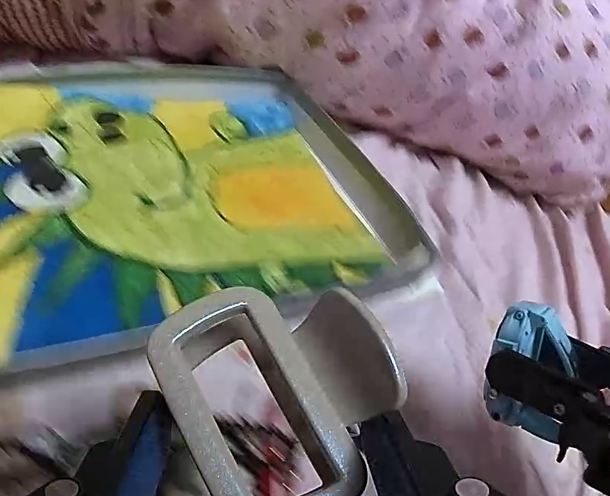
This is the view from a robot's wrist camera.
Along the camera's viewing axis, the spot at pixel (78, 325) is 8 inches out.
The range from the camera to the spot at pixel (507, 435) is 11 inches.
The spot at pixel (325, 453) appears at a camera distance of 4 inches.
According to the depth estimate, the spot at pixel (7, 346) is 7 inches from the camera.
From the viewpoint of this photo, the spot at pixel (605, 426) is 5 inches away.
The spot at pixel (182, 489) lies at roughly 7 inches from the camera.
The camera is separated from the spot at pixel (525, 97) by 17 inches.
